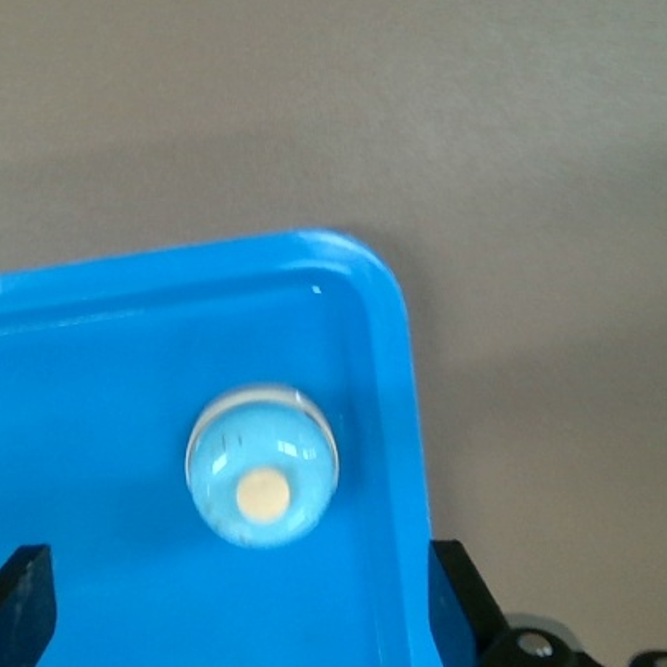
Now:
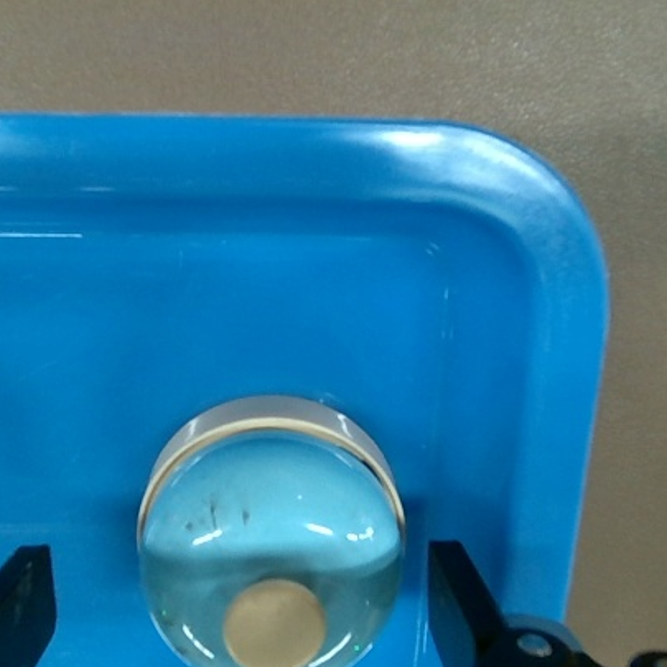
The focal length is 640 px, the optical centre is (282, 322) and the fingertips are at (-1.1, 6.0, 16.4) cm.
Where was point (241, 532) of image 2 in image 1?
[239, 450]
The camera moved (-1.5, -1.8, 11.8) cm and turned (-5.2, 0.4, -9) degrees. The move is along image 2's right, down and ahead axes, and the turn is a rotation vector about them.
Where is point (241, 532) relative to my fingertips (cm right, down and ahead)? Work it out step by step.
In image 1: (239, 450)
Lens distortion: small
With the camera's turn undone = (239, 450) rotated by (5.2, -0.4, 9) degrees = (220, 382)
Shift in y = 382 − 532 = -150 px
Pixels from centre = 382 − 322 = 60 px
Depth = (focal length × move down − pixels from centre × move ahead) / shift = (640 × (-1.8) − 60 × 11.8) / (-150) = (-1152 − 708) / (-150) = -1860 / (-150) = 12.4 cm
Right of the camera = (x − centre x) × depth / focal length = (241 − 282) × 12.4 / 640 = -0.8 cm
Down from the camera = (y − centre y) × depth / focal length = (532 − 322) × 12.4 / 640 = 4.1 cm
From the fingertips = (right, down, depth) − fingertips = (-0.8, 4.1, 12.4) − (-1.1, 6.0, 16.4) = (0.3, -1.9, -4.0) cm
Between the fingers? no
